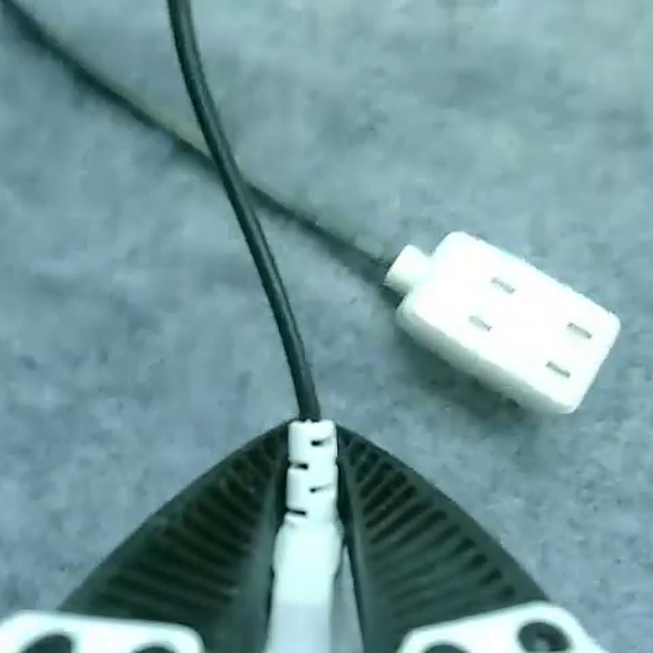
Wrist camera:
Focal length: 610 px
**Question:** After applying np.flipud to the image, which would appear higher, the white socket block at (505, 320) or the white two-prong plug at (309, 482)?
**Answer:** the white two-prong plug

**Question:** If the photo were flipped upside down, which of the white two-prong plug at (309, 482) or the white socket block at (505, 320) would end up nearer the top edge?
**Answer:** the white two-prong plug

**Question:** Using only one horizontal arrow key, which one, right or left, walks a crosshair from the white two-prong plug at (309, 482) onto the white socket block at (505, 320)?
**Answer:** right

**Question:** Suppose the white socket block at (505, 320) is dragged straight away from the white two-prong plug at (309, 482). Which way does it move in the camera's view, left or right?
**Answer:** right

